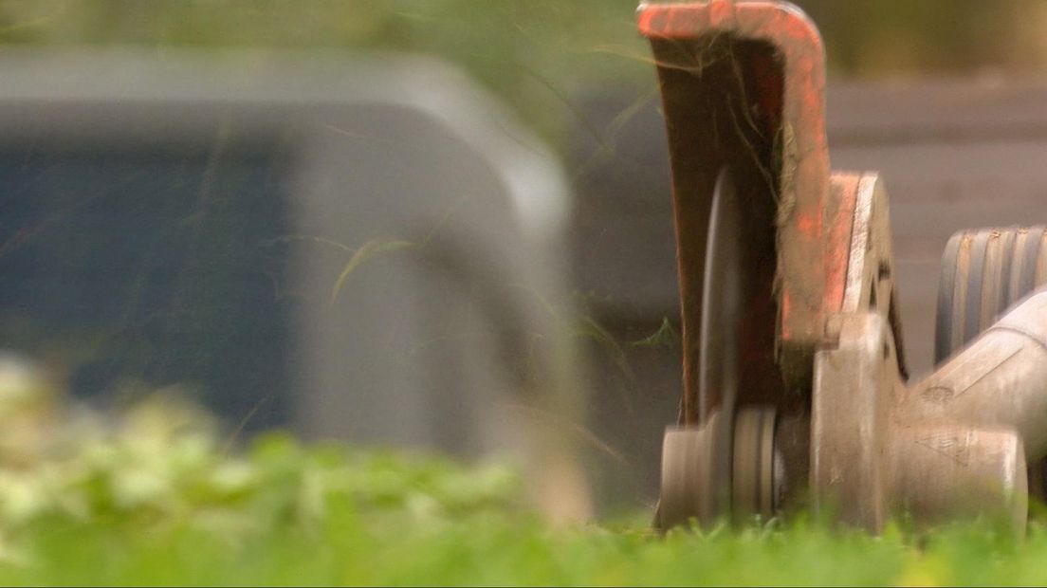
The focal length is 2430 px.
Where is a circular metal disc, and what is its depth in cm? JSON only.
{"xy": [715, 377], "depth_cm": 86.5}
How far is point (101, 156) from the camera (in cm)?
53.8
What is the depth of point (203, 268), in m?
0.608
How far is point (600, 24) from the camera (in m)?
0.829
